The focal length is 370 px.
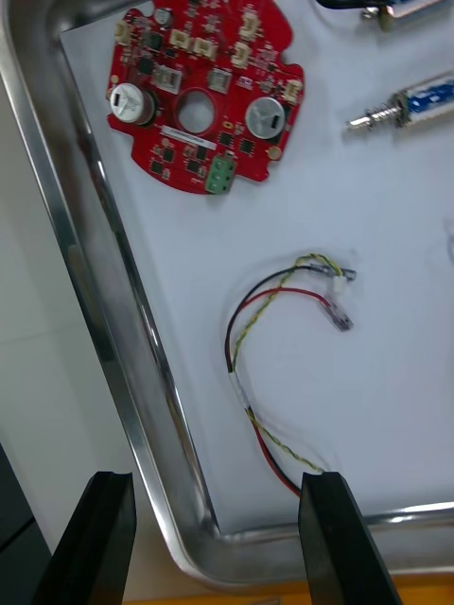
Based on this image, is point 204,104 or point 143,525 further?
point 143,525

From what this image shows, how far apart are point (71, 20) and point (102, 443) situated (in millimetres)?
239

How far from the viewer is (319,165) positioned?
7.08 inches

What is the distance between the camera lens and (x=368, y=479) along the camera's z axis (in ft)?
0.71

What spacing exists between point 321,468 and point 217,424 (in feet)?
0.22

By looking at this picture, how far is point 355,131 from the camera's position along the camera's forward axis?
0.17 meters

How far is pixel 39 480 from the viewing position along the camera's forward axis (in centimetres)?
26.1

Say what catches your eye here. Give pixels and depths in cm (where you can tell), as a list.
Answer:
- board [217,142]: 17.8 cm
- red-and-yellow cable [248,326]

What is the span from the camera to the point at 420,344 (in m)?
0.19

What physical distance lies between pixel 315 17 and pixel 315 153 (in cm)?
5.8

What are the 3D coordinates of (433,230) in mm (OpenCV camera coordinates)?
(104, -35, 179)

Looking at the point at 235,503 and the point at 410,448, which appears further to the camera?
the point at 235,503

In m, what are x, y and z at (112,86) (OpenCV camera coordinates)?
(-0.052, -0.104, 0.178)

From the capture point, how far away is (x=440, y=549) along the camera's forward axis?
0.659 ft

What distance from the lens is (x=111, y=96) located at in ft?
0.54

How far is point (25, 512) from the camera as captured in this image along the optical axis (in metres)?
0.29

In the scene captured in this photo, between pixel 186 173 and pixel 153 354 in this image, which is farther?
pixel 153 354

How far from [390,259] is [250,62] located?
0.11 metres
